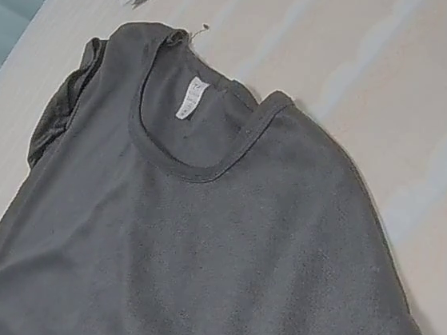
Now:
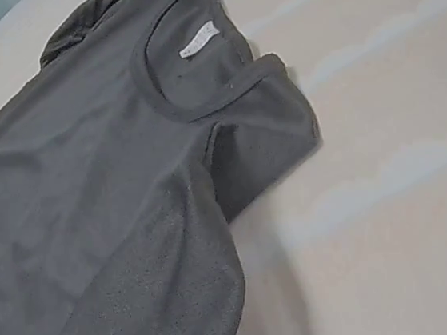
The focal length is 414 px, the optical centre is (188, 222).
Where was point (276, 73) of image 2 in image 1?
[286, 108]
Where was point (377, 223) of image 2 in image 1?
[445, 215]
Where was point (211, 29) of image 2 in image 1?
[200, 84]
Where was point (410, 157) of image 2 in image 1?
out of view
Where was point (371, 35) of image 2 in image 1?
[363, 47]
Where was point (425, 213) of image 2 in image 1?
out of view
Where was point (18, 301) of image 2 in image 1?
out of view
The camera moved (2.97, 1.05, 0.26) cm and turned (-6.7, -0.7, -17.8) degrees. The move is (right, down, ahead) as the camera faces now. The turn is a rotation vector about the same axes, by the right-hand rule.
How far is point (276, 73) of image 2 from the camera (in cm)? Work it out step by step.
Match in image 1: (286, 108)
Lens distortion: too large to triangulate
Depth by eye ~ 19.3 cm
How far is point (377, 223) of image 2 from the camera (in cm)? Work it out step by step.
Match in image 1: (445, 215)
Lens distortion: too large to triangulate
Depth by eye ~ 13.2 cm
